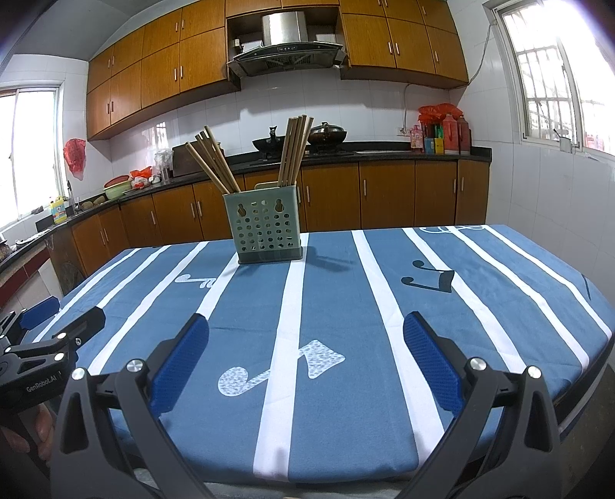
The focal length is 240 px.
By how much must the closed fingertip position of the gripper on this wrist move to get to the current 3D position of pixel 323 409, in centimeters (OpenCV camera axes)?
(1.4, 10.5, 4.5)

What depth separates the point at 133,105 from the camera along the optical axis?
1324mm

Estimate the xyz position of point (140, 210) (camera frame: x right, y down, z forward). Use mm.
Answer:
(-1301, -308, 1502)

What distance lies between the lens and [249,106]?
1.751 metres

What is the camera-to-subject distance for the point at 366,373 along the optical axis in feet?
0.679

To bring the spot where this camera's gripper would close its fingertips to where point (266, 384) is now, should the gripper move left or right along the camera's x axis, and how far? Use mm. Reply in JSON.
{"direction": "left", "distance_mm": 41}

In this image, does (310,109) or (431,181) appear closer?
(431,181)

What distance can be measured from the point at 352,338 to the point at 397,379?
0.075 metres

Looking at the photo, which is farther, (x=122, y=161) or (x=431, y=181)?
(x=122, y=161)

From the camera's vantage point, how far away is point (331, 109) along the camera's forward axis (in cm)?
178.4

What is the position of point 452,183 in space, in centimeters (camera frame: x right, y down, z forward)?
(109.8, -50.6, 149.3)

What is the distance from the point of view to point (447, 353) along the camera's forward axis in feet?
0.228

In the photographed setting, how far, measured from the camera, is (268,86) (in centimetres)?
168.4

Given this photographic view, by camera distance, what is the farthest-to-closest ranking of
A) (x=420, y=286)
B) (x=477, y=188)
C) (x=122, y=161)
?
1. (x=122, y=161)
2. (x=477, y=188)
3. (x=420, y=286)

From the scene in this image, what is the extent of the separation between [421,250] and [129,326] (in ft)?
1.810

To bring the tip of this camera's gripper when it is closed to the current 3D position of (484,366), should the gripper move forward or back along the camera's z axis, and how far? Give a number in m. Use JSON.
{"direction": "back", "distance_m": 0.073}

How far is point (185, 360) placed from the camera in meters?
0.080

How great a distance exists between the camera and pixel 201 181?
4.775ft

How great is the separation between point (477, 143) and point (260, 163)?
183.8 centimetres

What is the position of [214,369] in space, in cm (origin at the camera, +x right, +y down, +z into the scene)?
(-10.2, 13.1, 22.2)

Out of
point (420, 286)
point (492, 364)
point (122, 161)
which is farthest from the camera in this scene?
point (122, 161)

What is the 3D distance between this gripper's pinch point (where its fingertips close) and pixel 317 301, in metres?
0.203

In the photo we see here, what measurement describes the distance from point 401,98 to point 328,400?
2338 mm

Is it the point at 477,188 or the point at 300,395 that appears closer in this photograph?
the point at 300,395

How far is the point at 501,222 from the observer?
140.9 cm

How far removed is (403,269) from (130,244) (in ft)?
6.820

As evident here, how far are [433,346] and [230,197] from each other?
0.393 m
